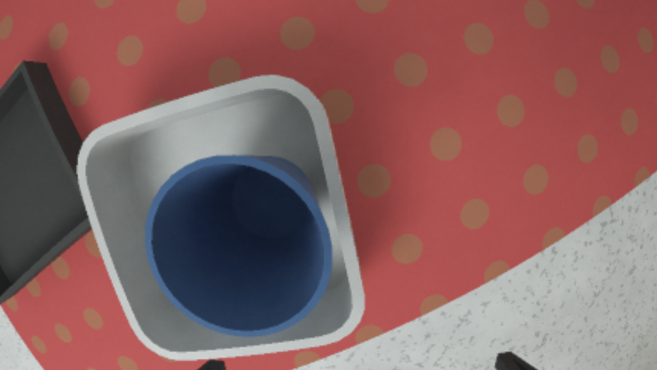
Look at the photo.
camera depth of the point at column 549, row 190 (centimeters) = 21.2
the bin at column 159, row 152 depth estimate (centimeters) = 20.6
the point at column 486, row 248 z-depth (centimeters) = 21.9
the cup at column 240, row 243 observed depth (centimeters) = 19.5
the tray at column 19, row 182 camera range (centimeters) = 21.1
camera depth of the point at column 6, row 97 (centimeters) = 18.4
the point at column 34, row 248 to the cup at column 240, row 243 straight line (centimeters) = 18.7
